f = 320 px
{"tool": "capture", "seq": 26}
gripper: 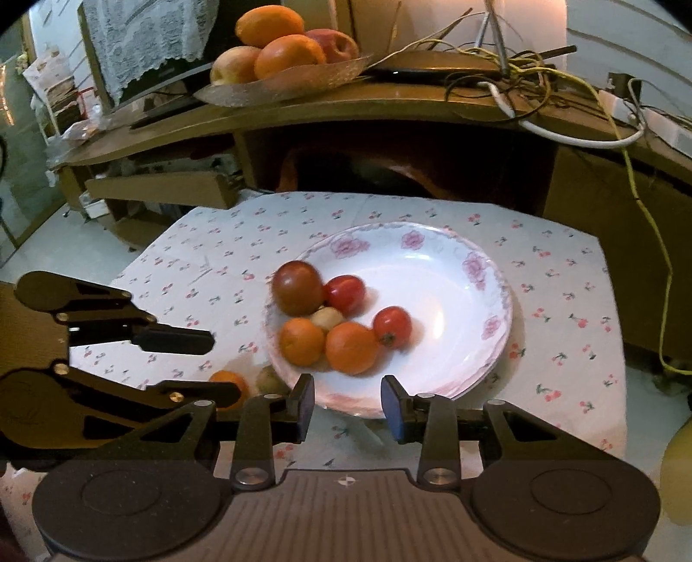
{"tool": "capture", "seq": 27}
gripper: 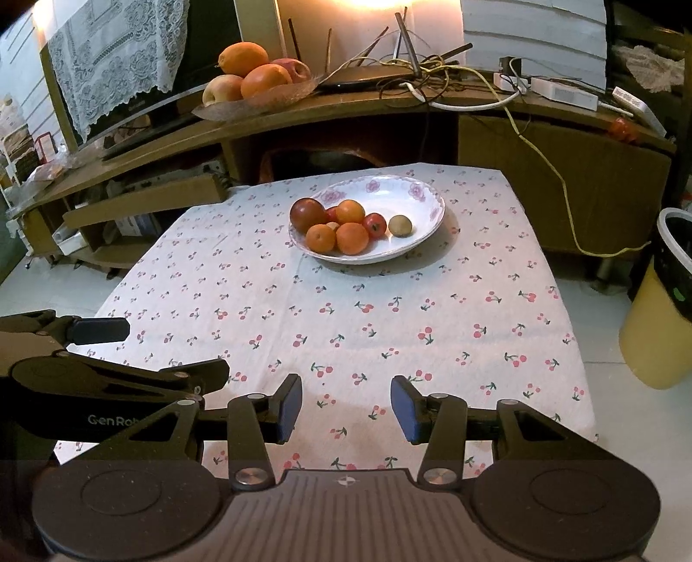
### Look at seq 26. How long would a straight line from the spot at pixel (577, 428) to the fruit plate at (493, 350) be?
Roughly 8.7 centimetres.

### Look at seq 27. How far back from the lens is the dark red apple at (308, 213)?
I'd say 35.2 centimetres.

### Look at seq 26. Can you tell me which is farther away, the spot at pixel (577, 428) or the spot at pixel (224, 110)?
The more distant is the spot at pixel (224, 110).

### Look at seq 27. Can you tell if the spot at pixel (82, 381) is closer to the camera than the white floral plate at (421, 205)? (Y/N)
Y.

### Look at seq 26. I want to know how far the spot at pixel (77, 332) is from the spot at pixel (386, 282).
Approximately 24.1 centimetres.

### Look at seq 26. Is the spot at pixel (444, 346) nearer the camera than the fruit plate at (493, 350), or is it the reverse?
That's the fruit plate at (493, 350).

